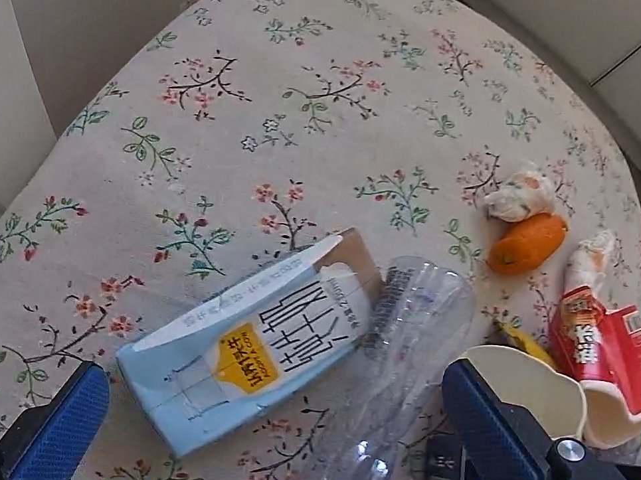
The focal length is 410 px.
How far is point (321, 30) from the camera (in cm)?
26.8
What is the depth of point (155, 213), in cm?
18.9
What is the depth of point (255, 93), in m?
0.232
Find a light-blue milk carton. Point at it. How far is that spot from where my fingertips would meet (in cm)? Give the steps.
Where the fingertips would meet: pixel (277, 359), depth ~ 13.1 cm
Light-blue milk carton: pixel (258, 341), depth ~ 14.9 cm
Ahead = object depth - fingertip depth = 14.9 - 13.1 = 1.8 cm
Right of the fingertips ~ -0.7 cm
Down from the fingertips ~ -0.2 cm
Distance = sqrt(ahead**2 + right**2 + down**2) = sqrt(1.8**2 + (-0.7)**2 + (-0.2)**2) = 1.9 cm
